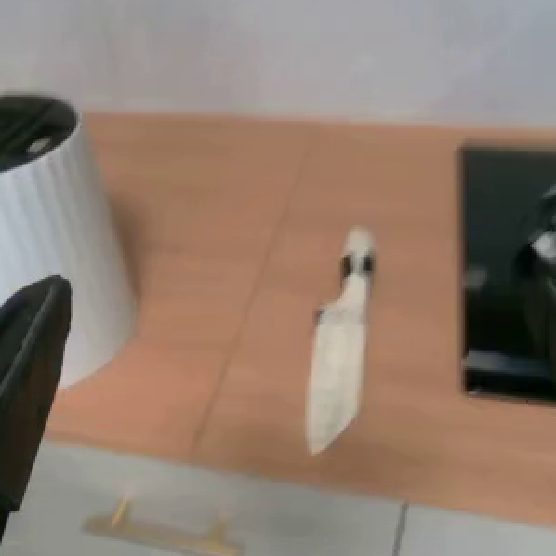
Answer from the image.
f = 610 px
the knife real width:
45 mm.
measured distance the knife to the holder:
264 mm.
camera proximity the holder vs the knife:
The holder.
